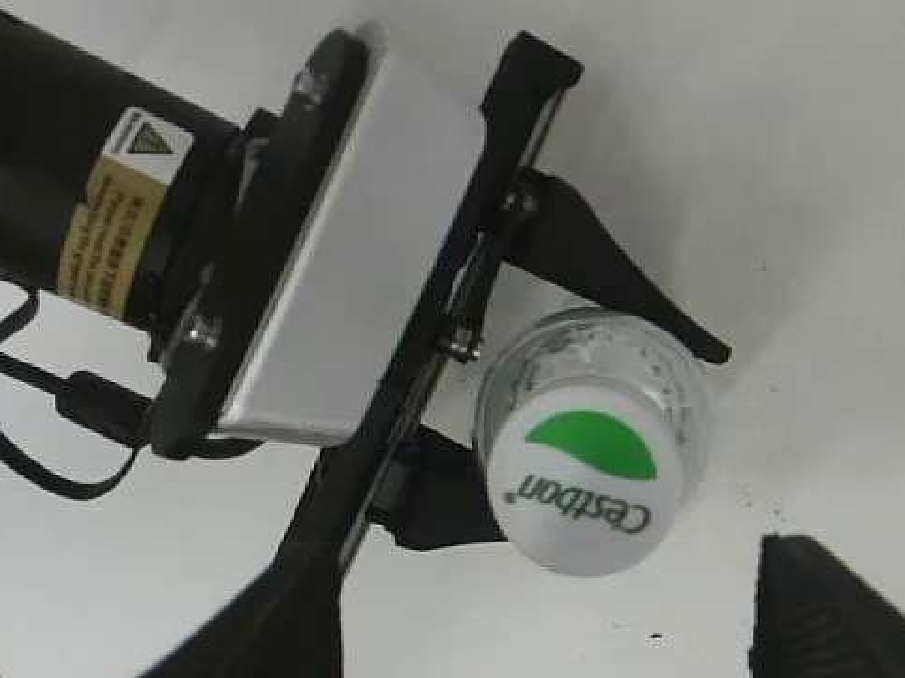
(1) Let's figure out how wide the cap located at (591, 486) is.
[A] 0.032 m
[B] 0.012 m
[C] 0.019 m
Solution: [A] 0.032 m
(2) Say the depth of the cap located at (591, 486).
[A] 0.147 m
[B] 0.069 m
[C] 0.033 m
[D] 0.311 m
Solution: [A] 0.147 m
